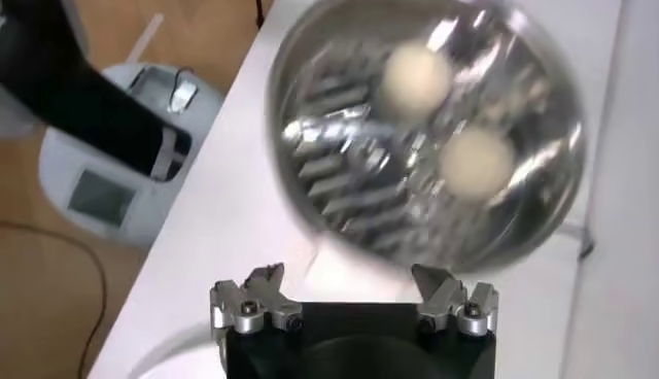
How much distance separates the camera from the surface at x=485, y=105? I'd estimate 390 mm.
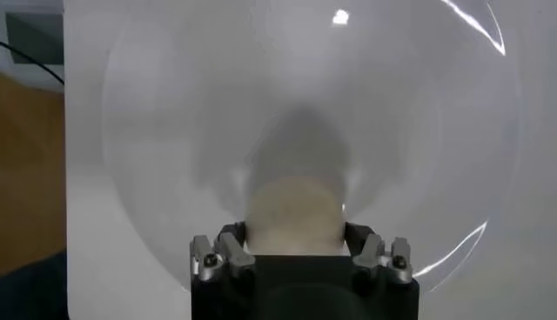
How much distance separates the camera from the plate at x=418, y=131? I'd estimate 241 mm.
